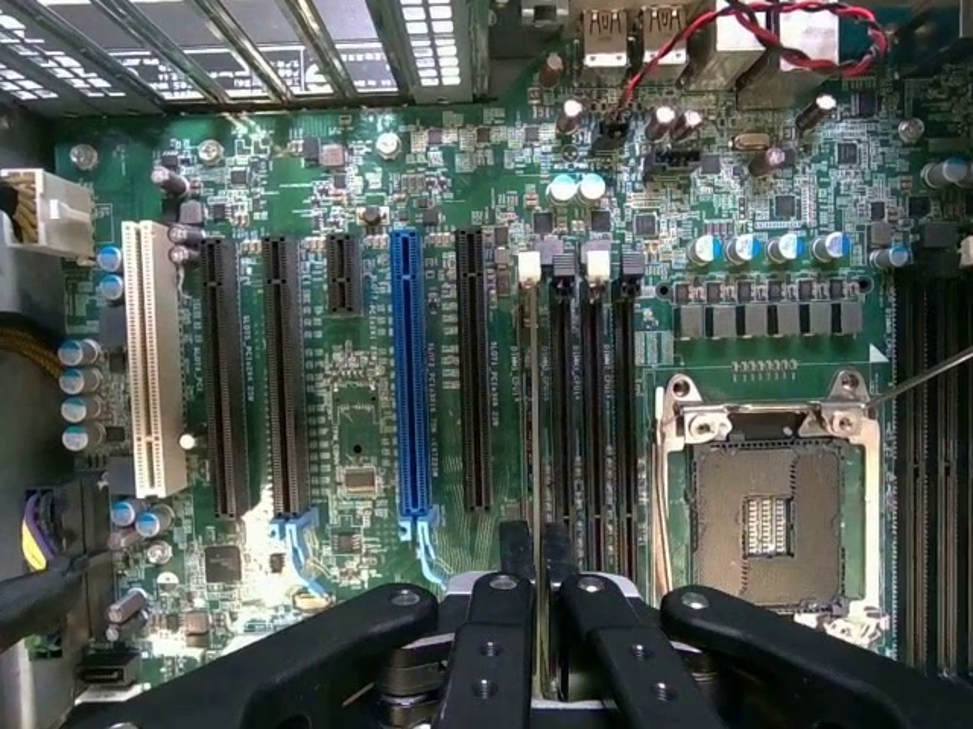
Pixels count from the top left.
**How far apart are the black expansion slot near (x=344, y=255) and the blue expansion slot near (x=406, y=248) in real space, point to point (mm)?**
20 mm

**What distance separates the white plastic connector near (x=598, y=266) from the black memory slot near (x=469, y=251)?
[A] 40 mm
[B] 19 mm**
[A]

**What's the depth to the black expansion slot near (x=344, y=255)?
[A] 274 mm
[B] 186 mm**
[B]

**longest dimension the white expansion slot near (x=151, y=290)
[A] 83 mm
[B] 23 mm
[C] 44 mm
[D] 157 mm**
[A]

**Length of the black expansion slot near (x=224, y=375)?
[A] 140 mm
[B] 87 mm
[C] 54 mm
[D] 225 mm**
[B]

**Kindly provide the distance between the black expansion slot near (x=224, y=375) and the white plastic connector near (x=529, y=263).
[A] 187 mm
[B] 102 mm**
[B]

